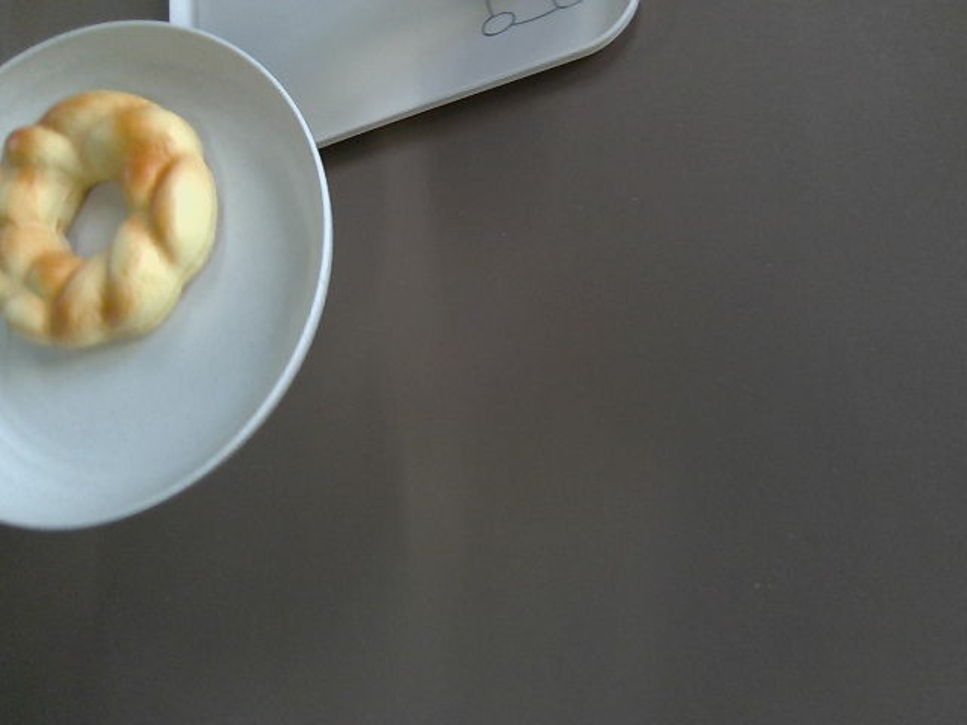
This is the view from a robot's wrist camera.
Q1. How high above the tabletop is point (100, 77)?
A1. approx. 145 millimeters

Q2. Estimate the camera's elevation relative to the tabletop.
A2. approx. 328 millimeters

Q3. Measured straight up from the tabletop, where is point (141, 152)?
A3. approx. 152 millimeters

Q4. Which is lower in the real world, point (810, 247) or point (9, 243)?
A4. point (810, 247)

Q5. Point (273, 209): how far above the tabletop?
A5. approx. 129 millimeters

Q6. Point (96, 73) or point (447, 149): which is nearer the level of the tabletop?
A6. point (447, 149)

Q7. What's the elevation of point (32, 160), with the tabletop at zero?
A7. approx. 162 millimeters

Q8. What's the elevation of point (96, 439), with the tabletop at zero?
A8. approx. 144 millimeters

